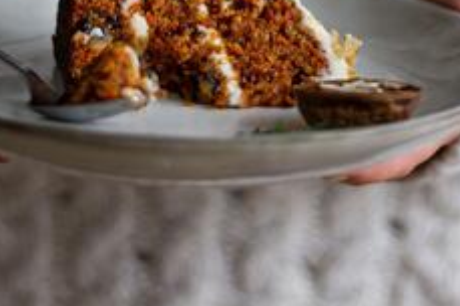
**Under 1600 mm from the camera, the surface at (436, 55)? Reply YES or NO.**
YES

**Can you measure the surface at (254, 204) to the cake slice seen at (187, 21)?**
Estimated: 98 mm.

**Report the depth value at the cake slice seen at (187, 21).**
Depth: 679 mm.

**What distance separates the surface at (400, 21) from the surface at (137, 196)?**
I get 135 mm.

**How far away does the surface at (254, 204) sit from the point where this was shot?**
Close to 730 mm.

